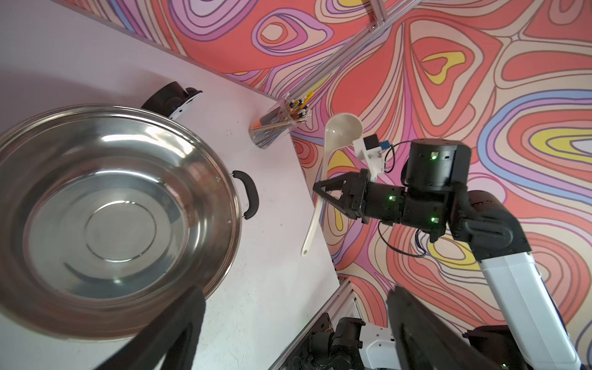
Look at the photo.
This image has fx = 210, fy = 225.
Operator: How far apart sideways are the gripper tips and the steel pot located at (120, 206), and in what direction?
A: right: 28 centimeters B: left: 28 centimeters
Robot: B: left: 28 centimeters
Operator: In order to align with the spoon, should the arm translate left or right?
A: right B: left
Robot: A: right
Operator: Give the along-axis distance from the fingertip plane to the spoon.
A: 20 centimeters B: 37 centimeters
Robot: B: 37 centimeters
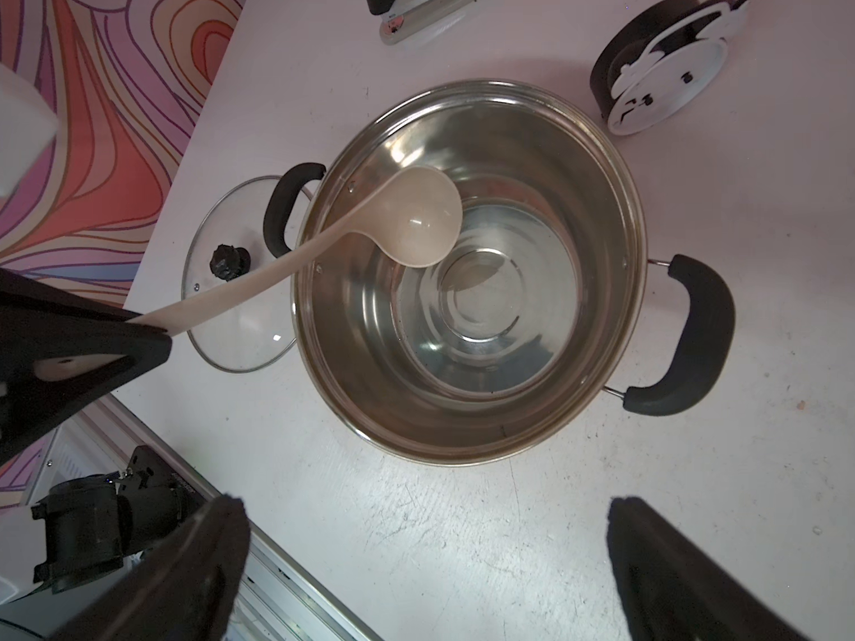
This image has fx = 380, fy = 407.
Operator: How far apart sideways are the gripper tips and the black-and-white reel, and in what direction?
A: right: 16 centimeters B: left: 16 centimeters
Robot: A: right: 16 centimeters
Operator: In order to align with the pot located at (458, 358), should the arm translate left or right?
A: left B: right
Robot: B: right
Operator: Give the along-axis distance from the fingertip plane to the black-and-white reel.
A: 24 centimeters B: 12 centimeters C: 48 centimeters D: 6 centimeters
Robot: A: 24 centimeters
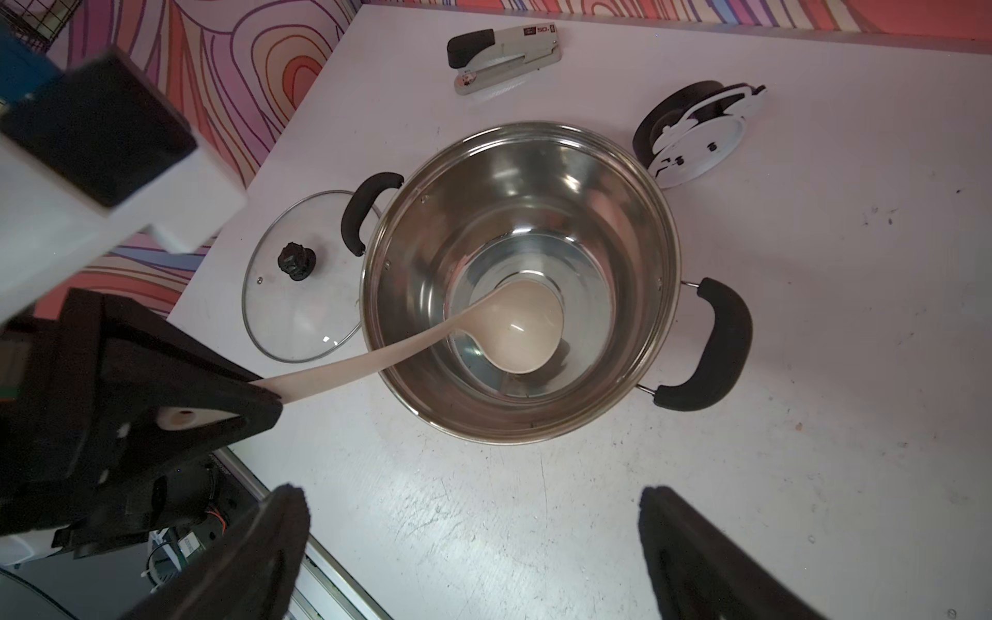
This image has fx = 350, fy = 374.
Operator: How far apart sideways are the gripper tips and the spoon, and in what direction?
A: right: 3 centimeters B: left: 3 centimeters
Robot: A: right: 3 centimeters
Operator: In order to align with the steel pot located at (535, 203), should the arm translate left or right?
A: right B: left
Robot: A: right
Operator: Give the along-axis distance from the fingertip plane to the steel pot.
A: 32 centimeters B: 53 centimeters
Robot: A: 32 centimeters
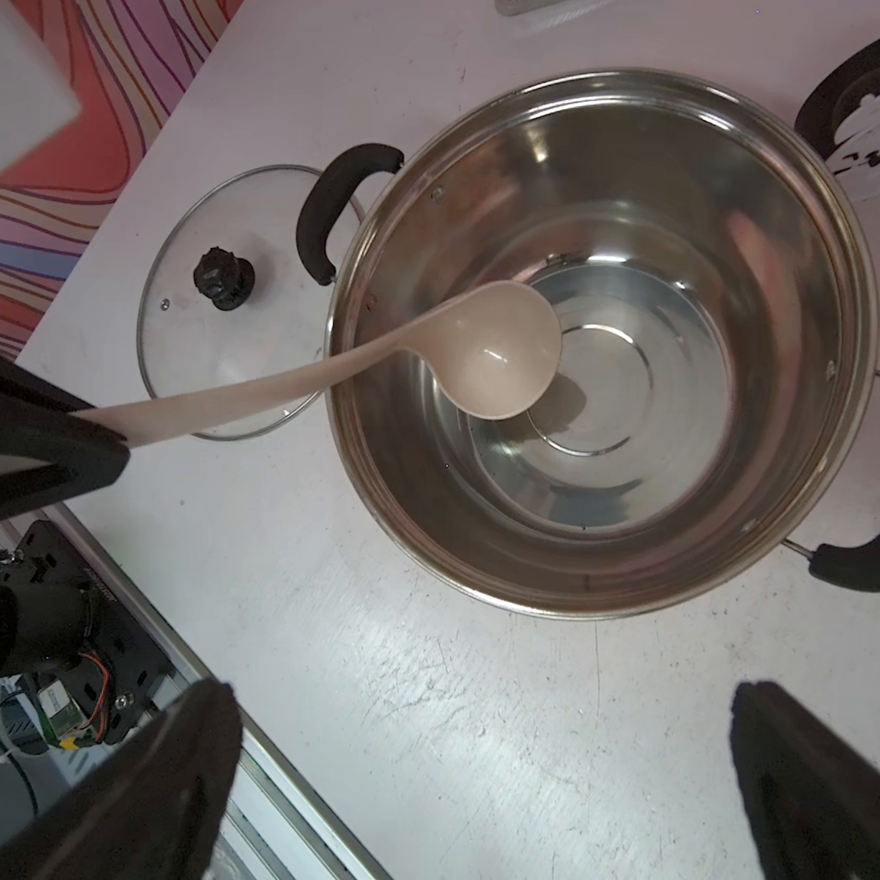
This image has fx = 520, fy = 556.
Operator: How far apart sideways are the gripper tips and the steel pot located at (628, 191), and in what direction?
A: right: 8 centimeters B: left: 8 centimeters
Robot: A: right: 8 centimeters
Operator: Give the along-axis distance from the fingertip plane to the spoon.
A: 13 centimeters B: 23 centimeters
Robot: B: 23 centimeters
